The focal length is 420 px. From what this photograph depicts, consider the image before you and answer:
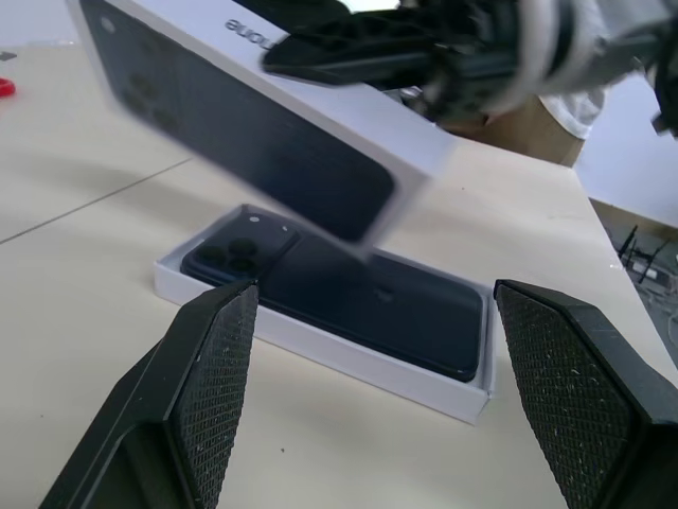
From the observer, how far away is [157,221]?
0.282 metres

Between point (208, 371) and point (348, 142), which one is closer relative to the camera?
point (208, 371)

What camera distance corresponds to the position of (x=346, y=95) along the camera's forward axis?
165 millimetres

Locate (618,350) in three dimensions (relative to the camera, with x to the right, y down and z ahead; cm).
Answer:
(4.5, 1.5, 6.6)

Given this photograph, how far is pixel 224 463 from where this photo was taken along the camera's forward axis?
7.6 centimetres

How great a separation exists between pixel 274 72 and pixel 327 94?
0.071 ft

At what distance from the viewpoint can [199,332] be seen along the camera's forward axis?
7.1cm

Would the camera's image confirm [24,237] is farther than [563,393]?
Yes

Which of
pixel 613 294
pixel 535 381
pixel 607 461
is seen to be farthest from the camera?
pixel 613 294

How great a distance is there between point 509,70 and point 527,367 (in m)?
0.131

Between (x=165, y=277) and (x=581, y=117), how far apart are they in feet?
2.371

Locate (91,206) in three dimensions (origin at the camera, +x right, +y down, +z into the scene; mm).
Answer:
(-169, -34, 281)

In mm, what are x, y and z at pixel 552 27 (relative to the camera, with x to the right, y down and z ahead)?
(85, -92, 165)

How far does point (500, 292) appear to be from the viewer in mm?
100

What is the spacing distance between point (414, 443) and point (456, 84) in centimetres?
15.2

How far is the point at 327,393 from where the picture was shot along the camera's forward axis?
0.624ft

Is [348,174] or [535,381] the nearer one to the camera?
[535,381]

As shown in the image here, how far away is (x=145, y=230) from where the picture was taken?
0.885 feet

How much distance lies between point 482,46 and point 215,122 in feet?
0.383

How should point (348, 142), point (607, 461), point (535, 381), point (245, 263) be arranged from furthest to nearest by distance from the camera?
point (245, 263) → point (348, 142) → point (535, 381) → point (607, 461)

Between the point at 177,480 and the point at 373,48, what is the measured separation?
155mm

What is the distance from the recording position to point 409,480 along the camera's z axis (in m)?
0.162

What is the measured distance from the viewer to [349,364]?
0.648 feet
